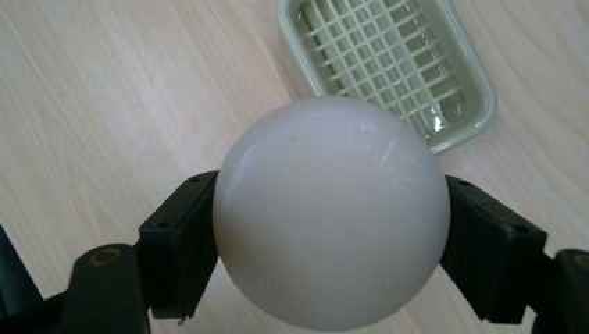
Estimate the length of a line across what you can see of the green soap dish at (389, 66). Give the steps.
Physical size ≈ 9.3 cm
Edge pixels: (304, 77), (488, 77)
Size in pixels = 488 - 304 = 184 px
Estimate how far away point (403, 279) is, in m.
0.079
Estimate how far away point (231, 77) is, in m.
0.197
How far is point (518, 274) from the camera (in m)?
0.067
